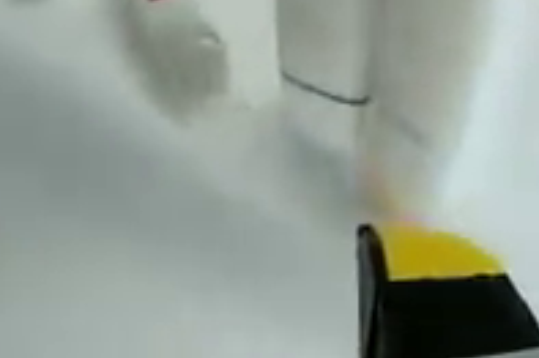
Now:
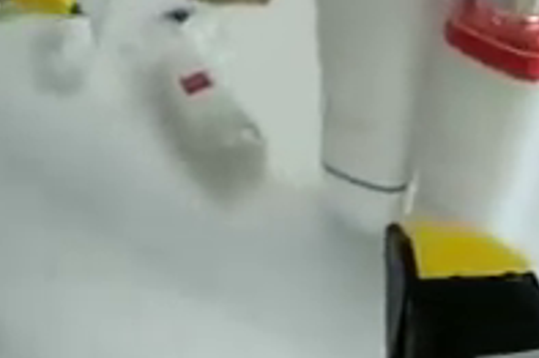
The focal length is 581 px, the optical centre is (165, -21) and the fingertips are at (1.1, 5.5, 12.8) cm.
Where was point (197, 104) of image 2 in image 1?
[159, 10]
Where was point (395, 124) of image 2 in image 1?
[355, 25]
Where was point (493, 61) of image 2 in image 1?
out of view
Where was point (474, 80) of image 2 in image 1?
out of view
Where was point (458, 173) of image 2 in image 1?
[417, 72]
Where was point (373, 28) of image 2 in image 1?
out of view
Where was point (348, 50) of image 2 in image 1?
out of view
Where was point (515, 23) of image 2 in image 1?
out of view
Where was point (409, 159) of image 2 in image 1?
[370, 66]
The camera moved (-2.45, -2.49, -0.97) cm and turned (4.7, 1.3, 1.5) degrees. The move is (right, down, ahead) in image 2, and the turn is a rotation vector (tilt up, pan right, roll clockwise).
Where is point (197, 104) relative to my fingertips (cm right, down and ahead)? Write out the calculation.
In image 1: (159, 10)
Lens distortion: small
With the camera's turn undone = (159, 10) rotated by (-4.7, -1.3, -1.5) degrees = (147, 58)
Disparity in x = 147 - 197 = -50 px
Pixels from centre = 147 - 165 = -18 px
Depth = (focal length × move right - pixels from centre × move ahead) / disparity = (581 × (-2.45) - (-18) × (-0.97)) / (-50) = (-1423.45 - 17.46) / (-50) = -1440.91 / (-50) = 28.8 cm
Right of the camera = (x - centre x) × depth / focal length = (197 - 165) × 28.8 / 581 = 1.6 cm
Down from the camera = (y - centre y) × depth / focal length = (104 - (-21)) × 28.8 / 581 = 6.2 cm
From the fingertips = (right, down, depth) - fingertips = (1.6, 6.2, 28.8) - (1.1, 5.5, 12.8) = (0.5, 0.7, 16.0) cm
Between the fingers? no
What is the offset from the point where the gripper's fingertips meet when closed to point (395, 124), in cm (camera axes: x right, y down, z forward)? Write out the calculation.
In image 1: (355, 25)
Lens distortion: too large to triangulate
Depth by eye ≈ 19.4 cm
Right of the camera ≈ 8.3 cm
Down from the camera ≈ 5.3 cm
From the fingertips = (right, down, depth) - fingertips = (8.3, 5.3, 19.4) - (1.1, 5.5, 12.8) = (7.2, -0.2, 6.6) cm
Between the fingers? no
